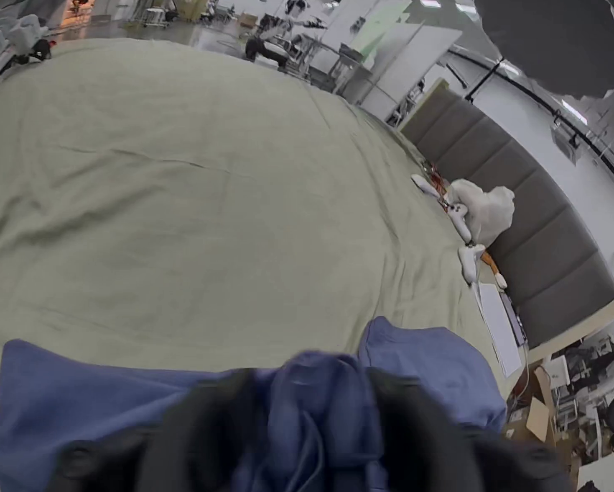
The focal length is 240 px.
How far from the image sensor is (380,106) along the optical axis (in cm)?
260.9

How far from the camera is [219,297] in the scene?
156 millimetres

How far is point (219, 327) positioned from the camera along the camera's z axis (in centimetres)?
14.4

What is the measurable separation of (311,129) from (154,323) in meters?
0.447

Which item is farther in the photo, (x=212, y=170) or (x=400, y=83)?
(x=400, y=83)

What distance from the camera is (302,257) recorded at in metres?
0.220

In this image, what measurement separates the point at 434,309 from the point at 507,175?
69.1cm

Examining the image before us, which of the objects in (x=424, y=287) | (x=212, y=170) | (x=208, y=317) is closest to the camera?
(x=208, y=317)

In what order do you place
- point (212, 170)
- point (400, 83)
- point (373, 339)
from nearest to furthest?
point (373, 339), point (212, 170), point (400, 83)

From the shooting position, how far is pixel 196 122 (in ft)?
0.911

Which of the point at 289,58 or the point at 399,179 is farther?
the point at 289,58

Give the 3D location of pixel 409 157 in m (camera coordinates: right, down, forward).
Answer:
(0.357, -0.318, 0.753)

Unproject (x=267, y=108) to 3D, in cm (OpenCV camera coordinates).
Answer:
(-7.8, -27.5, 42.3)

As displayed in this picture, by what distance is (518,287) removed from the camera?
54.3cm

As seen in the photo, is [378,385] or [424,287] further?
[424,287]

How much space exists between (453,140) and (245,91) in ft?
2.693

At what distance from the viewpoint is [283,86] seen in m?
0.606

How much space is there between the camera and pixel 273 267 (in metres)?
0.197

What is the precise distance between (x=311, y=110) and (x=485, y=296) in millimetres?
598

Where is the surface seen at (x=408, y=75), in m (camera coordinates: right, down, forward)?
(1.168, -2.029, 2.162)

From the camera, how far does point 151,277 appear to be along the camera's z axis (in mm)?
139

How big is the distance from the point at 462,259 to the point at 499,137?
23.25 inches

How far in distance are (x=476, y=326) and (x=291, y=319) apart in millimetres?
352
